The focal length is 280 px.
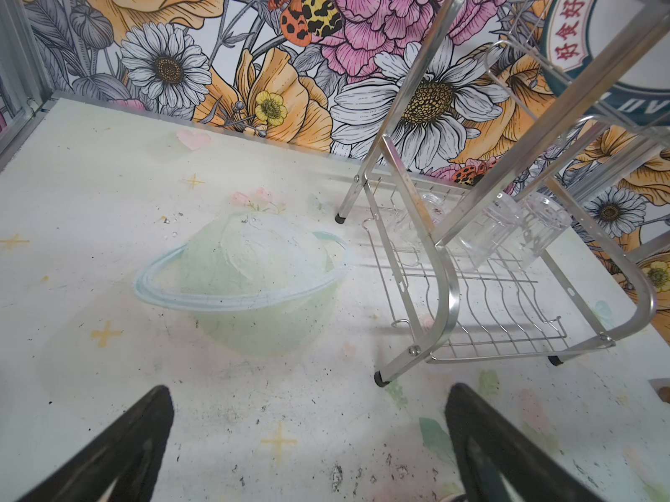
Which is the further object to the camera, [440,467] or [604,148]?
[604,148]

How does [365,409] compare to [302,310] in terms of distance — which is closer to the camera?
[365,409]

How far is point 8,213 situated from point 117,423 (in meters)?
0.356

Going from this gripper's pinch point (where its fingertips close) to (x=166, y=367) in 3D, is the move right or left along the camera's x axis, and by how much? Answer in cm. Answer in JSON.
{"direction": "left", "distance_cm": 14.9}

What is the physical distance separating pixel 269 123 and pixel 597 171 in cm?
83.7

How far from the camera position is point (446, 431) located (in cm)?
33.1

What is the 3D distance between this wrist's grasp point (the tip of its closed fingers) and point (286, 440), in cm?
20.7

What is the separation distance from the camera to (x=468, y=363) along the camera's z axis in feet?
1.299

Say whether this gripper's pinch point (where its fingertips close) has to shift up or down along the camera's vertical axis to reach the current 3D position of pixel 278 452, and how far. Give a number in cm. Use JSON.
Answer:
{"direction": "down", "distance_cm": 12.0}

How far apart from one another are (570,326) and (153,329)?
2.123 ft

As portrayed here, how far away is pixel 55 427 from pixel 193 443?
10.2 centimetres

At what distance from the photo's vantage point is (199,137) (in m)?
0.443

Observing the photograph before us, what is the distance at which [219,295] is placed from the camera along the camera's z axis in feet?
1.022

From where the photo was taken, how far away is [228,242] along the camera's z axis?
0.354 m

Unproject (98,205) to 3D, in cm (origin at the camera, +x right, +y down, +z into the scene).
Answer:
(-28.4, -5.1, 31.3)

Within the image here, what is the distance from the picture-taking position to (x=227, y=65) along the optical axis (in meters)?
0.433

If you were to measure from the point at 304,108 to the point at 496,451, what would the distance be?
53.2 centimetres

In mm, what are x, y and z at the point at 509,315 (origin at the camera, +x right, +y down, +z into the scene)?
(280, 97, 486)

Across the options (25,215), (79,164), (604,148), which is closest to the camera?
(25,215)

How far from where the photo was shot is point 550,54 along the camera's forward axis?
0.829 ft

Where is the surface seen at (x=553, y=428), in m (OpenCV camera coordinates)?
(0.275, 0.210, 0.392)

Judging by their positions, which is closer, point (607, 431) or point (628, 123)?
point (628, 123)

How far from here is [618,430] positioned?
43.3 cm

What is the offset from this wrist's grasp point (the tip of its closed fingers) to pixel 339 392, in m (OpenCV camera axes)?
(0.012, 0.093, 0.211)

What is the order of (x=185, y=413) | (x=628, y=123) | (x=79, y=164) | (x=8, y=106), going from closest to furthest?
(x=628, y=123) < (x=185, y=413) < (x=79, y=164) < (x=8, y=106)

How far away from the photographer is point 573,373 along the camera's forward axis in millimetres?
467

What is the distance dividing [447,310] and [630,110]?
17.7cm
